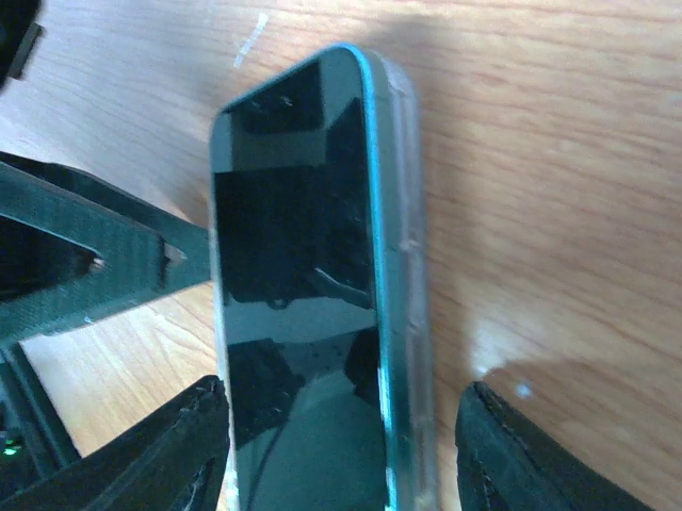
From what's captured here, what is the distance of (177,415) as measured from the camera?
0.074 meters

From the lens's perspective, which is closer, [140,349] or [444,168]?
[444,168]

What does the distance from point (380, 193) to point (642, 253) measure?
0.050 meters

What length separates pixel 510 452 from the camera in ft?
0.212

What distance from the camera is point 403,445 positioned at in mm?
89

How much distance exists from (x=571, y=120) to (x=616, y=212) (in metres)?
0.020

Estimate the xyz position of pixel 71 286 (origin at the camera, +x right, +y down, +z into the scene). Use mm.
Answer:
(-66, 8, 101)

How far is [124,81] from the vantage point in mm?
201

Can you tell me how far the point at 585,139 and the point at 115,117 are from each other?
21.1 centimetres

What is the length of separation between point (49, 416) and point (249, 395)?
0.255 metres

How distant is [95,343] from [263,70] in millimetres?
191

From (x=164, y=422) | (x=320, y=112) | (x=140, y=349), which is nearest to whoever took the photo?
(x=164, y=422)

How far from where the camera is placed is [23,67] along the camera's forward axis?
0.152m

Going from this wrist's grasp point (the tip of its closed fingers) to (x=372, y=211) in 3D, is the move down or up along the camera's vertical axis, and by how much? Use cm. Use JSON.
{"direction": "up", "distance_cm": 4.1}

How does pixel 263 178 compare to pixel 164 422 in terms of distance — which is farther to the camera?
pixel 263 178

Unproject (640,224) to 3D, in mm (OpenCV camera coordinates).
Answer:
(55, -5, 75)

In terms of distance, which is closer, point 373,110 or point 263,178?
point 373,110

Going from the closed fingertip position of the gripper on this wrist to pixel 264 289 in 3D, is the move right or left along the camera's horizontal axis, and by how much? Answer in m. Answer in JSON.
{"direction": "left", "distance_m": 0.022}

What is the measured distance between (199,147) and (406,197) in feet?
0.337

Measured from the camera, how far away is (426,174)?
0.102 meters

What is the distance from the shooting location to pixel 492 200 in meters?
0.092

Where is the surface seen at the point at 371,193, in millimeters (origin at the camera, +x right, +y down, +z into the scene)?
(6, -13, 87)

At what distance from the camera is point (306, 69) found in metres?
0.097

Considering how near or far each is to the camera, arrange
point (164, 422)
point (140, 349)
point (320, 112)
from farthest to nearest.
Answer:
point (140, 349) > point (320, 112) > point (164, 422)

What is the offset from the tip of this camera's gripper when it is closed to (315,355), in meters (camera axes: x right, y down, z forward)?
(-0.007, -0.008, 0.006)

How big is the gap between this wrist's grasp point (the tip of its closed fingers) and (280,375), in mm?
24

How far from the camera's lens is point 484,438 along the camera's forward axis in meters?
0.077
